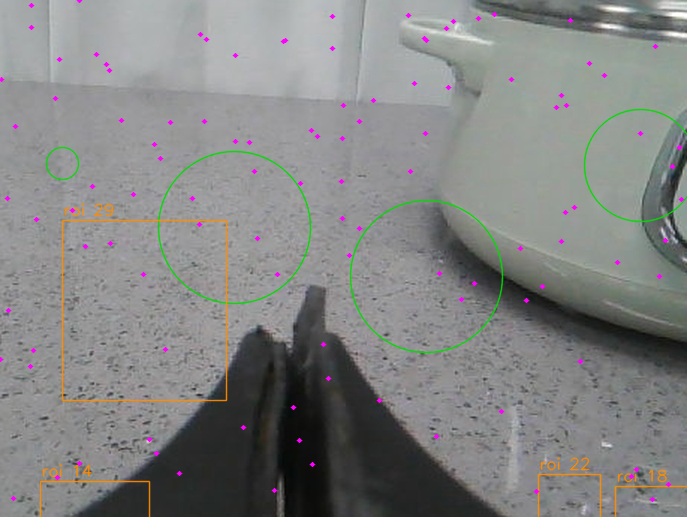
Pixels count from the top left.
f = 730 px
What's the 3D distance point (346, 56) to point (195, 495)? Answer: 71.7cm or so.
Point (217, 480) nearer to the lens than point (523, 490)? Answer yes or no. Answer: yes
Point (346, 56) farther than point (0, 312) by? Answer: Point (346, 56) is farther by 43.4cm.
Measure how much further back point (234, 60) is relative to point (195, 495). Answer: by 67.7cm
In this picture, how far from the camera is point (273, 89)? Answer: Around 76.3cm.
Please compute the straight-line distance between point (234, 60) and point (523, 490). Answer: It comes to 60.1cm.
